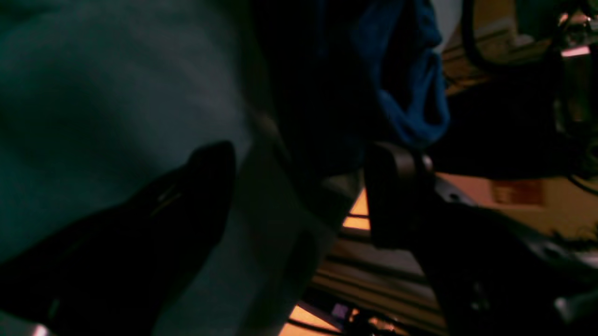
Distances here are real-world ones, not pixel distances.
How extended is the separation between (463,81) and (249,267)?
0.964m

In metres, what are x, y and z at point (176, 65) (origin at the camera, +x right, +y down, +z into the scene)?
(-0.053, -0.044, 0.105)

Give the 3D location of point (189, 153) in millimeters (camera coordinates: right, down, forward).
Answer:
(-49, -7, 110)

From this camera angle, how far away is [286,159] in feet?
0.492

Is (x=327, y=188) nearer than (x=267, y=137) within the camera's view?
No

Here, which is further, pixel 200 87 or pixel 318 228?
pixel 318 228

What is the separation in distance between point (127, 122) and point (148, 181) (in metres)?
0.023

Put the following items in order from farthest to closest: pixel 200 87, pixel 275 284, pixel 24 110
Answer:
pixel 275 284
pixel 200 87
pixel 24 110

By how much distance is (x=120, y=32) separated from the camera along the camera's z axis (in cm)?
9.1

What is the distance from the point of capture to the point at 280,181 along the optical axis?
14.7cm

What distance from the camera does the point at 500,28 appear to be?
691mm

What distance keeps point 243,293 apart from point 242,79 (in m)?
0.110

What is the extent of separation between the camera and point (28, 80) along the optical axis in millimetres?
75

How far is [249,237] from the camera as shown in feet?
0.436

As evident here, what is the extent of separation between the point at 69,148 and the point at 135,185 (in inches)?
0.90

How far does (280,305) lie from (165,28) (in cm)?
15.1

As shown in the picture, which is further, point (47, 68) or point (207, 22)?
point (207, 22)

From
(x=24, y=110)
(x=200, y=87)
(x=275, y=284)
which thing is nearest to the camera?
(x=24, y=110)

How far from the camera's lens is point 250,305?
134mm

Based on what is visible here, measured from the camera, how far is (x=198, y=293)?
0.374 feet

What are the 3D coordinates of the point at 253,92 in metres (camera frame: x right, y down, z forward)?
(-0.026, -0.041, 0.133)

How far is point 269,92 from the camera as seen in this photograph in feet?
0.460

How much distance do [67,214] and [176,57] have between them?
7.0 cm
